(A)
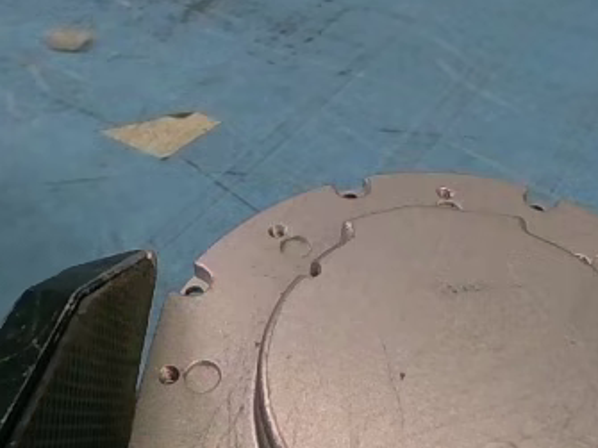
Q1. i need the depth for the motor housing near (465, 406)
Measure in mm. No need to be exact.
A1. 84 mm

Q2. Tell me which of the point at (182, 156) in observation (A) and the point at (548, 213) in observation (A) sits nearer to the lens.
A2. the point at (548, 213) in observation (A)

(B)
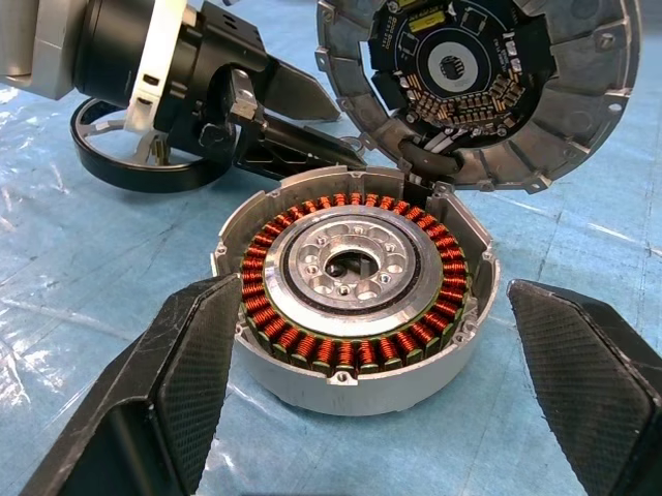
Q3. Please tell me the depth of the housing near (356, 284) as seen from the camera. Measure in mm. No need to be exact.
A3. 134 mm

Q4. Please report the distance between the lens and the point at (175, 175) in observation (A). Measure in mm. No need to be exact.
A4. 209 mm

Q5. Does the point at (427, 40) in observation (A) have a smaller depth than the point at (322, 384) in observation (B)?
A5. no

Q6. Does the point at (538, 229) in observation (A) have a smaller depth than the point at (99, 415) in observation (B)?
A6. no

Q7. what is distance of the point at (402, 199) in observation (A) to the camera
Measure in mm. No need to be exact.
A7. 117 mm

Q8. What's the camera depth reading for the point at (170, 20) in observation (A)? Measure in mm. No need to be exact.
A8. 282 mm

